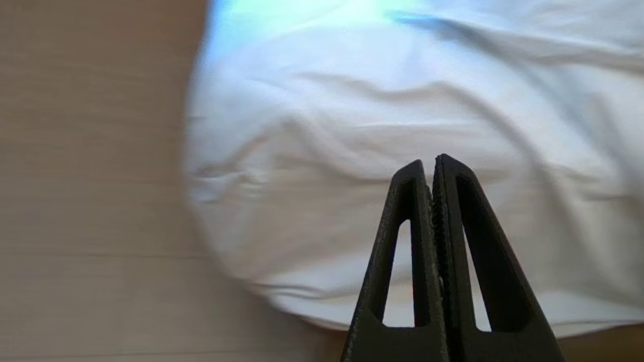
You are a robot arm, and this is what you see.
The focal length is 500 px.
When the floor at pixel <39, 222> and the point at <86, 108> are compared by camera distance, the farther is the point at <86, 108>.
